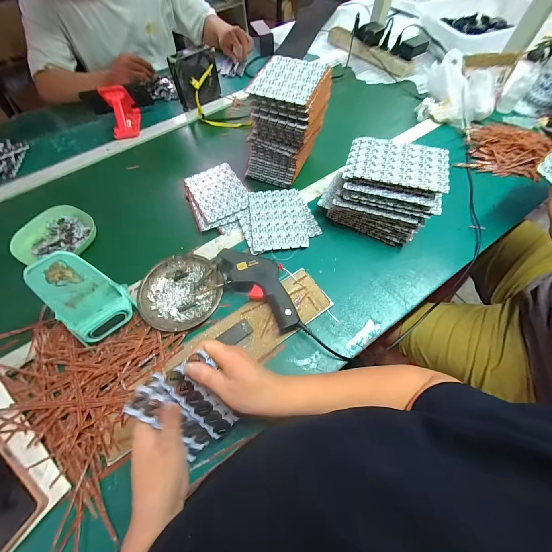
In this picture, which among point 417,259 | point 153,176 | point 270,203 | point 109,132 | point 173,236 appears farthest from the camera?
point 173,236

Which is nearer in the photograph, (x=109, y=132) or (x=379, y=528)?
(x=379, y=528)

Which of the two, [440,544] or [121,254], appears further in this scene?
[121,254]

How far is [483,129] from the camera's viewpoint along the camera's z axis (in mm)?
639

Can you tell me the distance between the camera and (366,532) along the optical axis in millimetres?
162

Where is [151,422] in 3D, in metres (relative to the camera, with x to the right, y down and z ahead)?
(-0.141, 0.166, 0.290)

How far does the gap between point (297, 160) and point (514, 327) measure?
1.929 ft

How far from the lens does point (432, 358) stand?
601 millimetres

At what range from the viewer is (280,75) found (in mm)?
473

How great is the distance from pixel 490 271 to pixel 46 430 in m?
1.019

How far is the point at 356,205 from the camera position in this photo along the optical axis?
0.465m

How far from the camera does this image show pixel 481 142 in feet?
2.030

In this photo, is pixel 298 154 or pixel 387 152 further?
pixel 298 154

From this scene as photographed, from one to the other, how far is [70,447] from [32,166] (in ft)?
2.327

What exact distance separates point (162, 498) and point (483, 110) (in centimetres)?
99.4

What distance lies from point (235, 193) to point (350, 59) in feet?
2.289

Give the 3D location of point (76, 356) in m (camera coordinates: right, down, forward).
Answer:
(-0.320, 0.129, 0.413)

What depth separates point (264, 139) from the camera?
53.8 cm

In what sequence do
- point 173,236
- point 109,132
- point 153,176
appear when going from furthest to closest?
point 173,236 → point 153,176 → point 109,132

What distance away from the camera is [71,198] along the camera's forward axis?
0.676 metres

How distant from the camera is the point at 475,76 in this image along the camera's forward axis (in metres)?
0.645

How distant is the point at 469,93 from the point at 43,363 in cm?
106.3

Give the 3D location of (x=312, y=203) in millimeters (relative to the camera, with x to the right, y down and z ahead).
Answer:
(79, -156, 555)
